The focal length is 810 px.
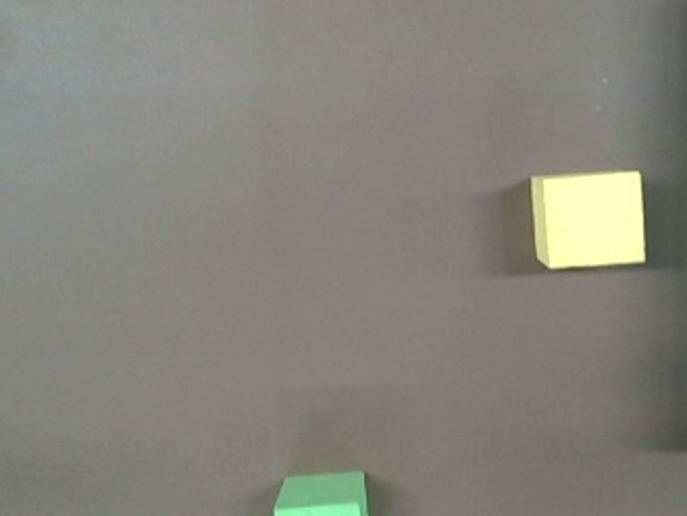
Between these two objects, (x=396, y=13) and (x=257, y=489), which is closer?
(x=396, y=13)

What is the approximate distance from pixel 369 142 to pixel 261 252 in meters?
0.114

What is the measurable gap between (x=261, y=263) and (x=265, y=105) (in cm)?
11.5

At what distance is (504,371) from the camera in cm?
59.6

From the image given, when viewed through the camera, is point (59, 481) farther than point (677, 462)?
Yes

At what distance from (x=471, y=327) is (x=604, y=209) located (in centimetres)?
13.8

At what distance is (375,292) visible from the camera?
59.7cm

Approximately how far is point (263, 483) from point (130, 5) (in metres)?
0.367

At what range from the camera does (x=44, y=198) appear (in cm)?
61.2

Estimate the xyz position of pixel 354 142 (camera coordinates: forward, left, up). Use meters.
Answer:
(0.584, -0.009, 0.083)

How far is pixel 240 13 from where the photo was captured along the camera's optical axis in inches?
22.86

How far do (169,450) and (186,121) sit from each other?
0.820ft

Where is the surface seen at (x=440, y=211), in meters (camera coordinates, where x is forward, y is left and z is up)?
(0.585, -0.071, 0.034)

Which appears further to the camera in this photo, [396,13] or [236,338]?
[236,338]

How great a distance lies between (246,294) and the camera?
607mm

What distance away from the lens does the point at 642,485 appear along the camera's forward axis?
59.7 centimetres

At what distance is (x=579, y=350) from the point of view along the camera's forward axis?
588mm

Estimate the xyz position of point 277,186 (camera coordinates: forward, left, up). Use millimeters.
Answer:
(594, 47, 52)

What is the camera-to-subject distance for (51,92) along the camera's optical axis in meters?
0.601

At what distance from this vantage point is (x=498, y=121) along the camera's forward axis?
22.54 inches

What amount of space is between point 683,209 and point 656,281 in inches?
2.22
